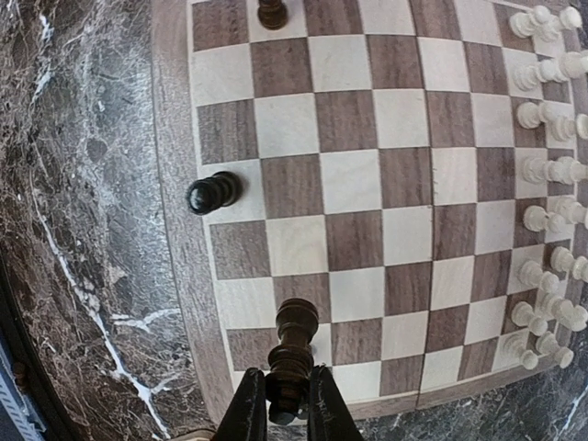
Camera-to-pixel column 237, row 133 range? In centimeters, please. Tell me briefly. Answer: Around 15.1 cm.
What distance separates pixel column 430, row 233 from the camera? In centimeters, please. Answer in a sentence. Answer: Its depth is about 15.7 cm.
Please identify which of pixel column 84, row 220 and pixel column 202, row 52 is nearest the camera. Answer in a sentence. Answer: Pixel column 202, row 52 is nearer.
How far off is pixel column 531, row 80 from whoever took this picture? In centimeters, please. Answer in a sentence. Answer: I'd say 12.9 cm.
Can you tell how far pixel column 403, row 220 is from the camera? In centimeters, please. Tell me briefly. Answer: Maybe 15.6 cm.
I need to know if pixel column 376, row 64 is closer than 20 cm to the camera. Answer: yes
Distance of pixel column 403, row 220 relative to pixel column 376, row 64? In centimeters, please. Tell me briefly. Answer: approx 8.2 cm
